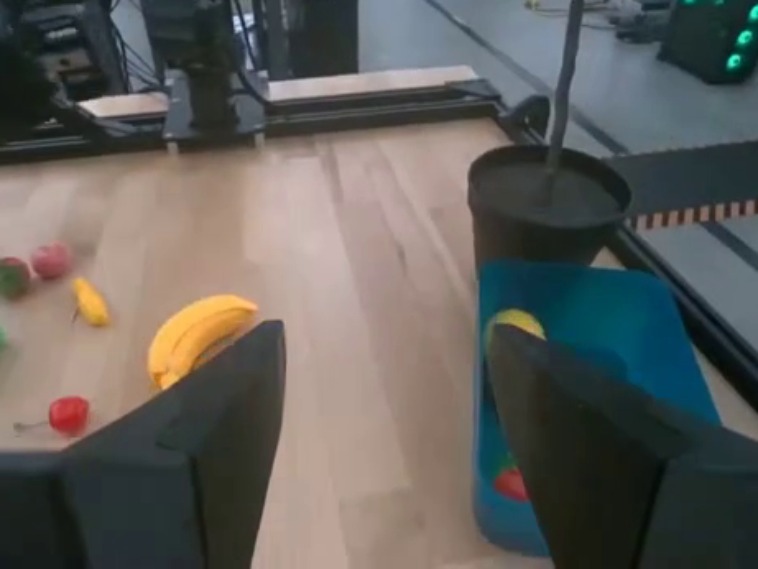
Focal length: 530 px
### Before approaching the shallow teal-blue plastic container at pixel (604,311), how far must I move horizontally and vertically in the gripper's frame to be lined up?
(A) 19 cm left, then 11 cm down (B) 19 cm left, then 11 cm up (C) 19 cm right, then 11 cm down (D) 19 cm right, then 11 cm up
(C) 19 cm right, then 11 cm down

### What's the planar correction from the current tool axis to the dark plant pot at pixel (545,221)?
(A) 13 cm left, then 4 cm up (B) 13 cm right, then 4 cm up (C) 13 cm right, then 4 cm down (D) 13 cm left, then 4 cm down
(C) 13 cm right, then 4 cm down

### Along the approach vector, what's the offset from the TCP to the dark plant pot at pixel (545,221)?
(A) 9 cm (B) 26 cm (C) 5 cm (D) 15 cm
(B) 26 cm

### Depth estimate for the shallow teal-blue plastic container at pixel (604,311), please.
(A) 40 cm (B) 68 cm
(A) 40 cm

